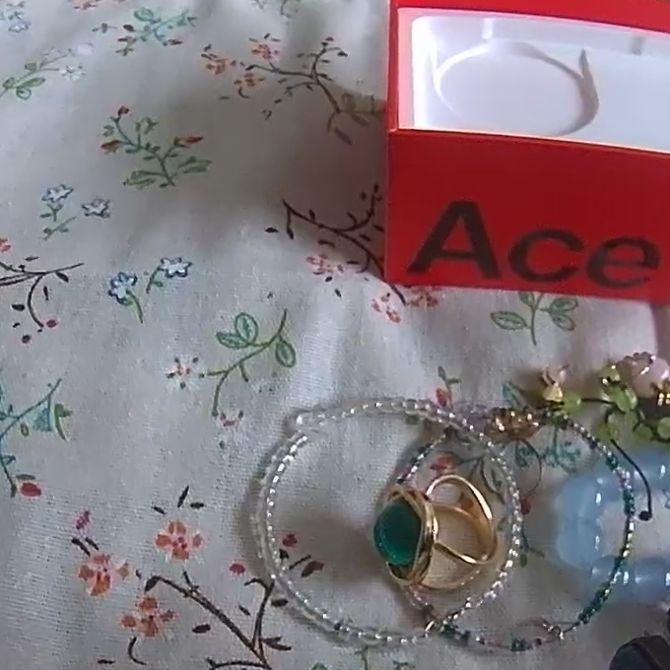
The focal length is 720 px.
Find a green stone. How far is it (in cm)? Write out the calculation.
Pixel: (396, 533)
Endpoints: (391, 566), (402, 499)
Size in pixels = √((402 − 391)² + (566 − 499)²) = 68 px
True size ≈ 1.5 cm
Depth = focal length × true size / size in pixels = 720 × 1.5 / 68 = 15.9 cm
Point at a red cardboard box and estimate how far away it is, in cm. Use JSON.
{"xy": [647, 155], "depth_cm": 15.3}
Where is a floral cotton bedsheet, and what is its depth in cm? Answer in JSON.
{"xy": [24, 195], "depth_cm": 22.3}
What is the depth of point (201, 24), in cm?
27.4
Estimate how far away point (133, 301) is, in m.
0.197
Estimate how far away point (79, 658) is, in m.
0.150
